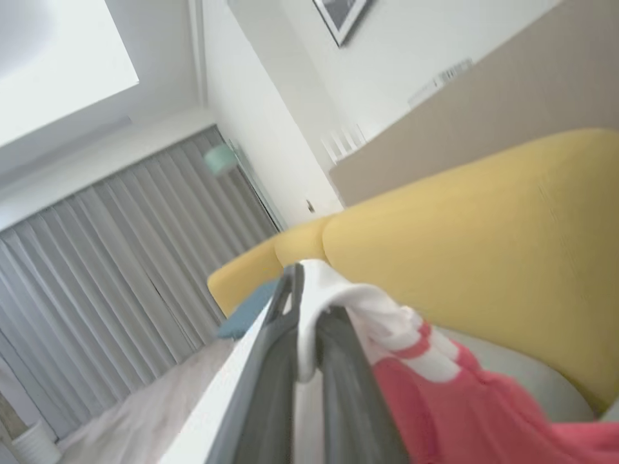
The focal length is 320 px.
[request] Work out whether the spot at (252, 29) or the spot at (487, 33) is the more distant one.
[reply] The spot at (252, 29).
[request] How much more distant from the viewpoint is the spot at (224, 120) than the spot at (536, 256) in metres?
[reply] 2.657 m.
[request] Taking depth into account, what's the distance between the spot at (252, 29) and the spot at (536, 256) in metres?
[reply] 1.861 m.
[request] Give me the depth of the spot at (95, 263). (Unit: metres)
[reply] 3.121 m.
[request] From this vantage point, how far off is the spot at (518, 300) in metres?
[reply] 0.588 m.
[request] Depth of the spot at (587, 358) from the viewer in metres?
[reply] 0.524 m.
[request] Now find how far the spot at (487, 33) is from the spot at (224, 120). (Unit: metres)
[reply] 2.660 m.
